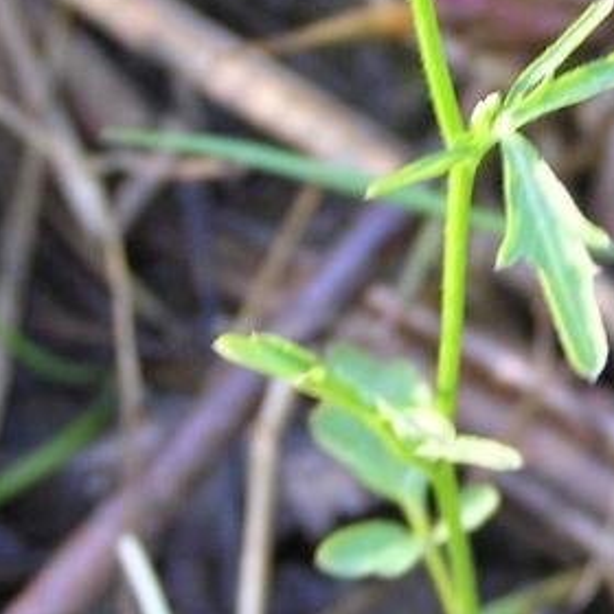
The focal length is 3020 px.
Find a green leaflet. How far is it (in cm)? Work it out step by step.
Position in the image: (553, 251)
Opposite edges: (512, 137), (597, 376)
Apparent size = √((597 - 512)² + (376 - 137)²) = 254 px
True size ≈ 2.0 cm
Distance from the camera = focal length × true size / apparent size = 3020 × 2.0 / 254 = 23.8 cm
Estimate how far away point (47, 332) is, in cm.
36.9
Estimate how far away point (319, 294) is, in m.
0.35
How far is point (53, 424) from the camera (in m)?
0.36
